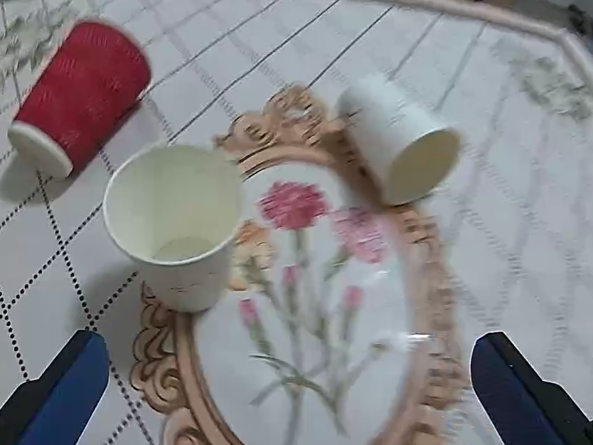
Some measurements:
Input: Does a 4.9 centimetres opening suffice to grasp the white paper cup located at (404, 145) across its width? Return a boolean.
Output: False
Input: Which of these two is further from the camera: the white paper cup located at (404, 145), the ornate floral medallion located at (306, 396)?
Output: The white paper cup.
